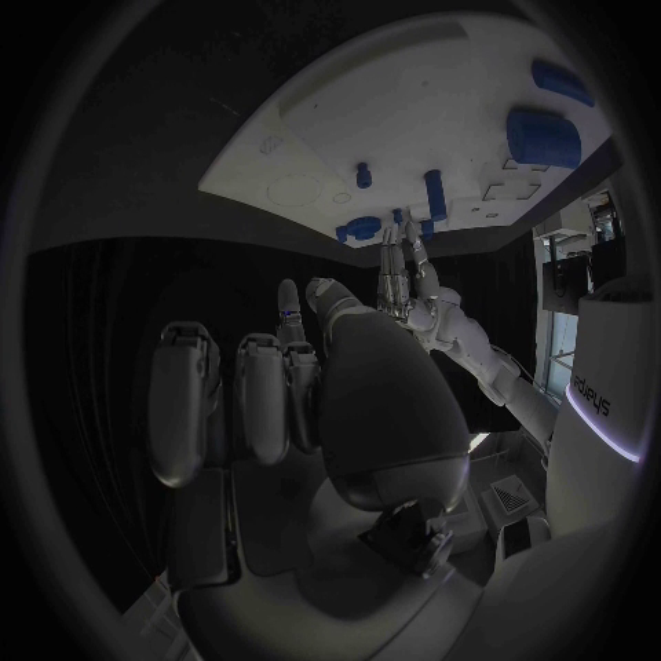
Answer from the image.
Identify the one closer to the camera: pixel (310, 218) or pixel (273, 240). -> Pixel (310, 218) is closest.
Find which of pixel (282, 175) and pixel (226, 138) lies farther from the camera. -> Pixel (282, 175) is further.
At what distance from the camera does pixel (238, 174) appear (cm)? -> 13.5 centimetres or so.
